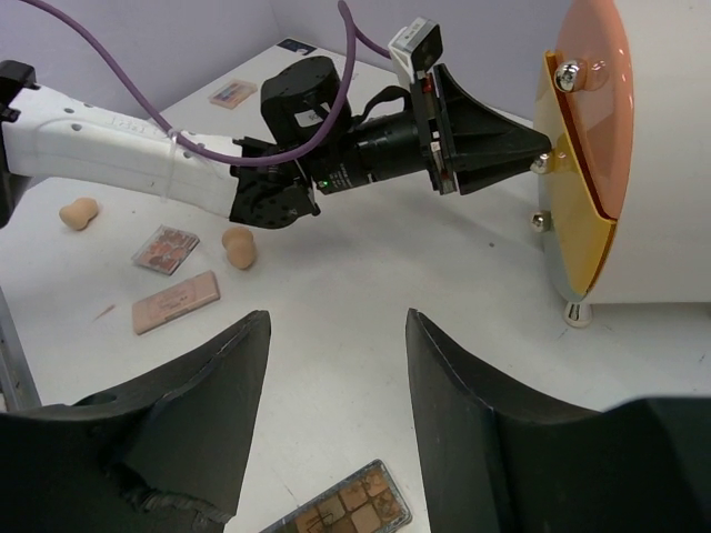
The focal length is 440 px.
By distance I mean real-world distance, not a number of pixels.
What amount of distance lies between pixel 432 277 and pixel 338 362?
0.459 ft

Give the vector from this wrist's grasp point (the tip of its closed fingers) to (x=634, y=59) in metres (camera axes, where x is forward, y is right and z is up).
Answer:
(0.090, 0.162, 0.136)

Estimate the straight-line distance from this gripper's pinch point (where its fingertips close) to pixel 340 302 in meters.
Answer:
0.336

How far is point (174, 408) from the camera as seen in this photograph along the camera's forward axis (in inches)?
2.87

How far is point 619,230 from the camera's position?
0.261m

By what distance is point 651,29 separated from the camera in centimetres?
24.7

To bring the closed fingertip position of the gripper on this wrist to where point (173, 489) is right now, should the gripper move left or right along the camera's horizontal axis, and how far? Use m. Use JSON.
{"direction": "left", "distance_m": 0.024}

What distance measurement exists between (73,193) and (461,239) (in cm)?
65.3

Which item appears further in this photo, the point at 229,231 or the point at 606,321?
the point at 229,231

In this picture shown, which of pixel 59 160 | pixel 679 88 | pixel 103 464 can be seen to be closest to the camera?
pixel 103 464

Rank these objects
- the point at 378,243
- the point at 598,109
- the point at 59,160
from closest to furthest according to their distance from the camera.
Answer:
the point at 598,109 → the point at 59,160 → the point at 378,243

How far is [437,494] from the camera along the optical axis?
98 millimetres

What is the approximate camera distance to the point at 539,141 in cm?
35.0

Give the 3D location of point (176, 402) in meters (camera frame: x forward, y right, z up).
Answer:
(0.074, -0.031, -0.022)

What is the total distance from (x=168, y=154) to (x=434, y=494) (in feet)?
1.168

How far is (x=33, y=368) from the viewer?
51.4 cm

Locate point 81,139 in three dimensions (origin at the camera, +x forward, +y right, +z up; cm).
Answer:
(34.5, -22.0, 10.7)

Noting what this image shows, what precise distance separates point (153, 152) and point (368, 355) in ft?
0.884

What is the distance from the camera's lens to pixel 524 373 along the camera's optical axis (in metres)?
0.394

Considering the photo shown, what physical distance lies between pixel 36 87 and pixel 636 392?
56.0 cm

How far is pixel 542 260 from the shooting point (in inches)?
18.32

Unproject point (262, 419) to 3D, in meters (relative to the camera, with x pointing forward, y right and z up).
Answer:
(0.416, -0.089, -0.140)

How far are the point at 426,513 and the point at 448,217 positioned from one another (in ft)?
1.075

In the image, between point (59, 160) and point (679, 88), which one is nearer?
point (679, 88)

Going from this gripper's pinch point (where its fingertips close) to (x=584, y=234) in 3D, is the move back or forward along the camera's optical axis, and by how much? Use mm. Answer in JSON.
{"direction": "forward", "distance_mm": 152}

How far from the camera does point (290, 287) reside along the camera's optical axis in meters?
0.512

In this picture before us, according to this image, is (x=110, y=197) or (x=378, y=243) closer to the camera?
(x=378, y=243)
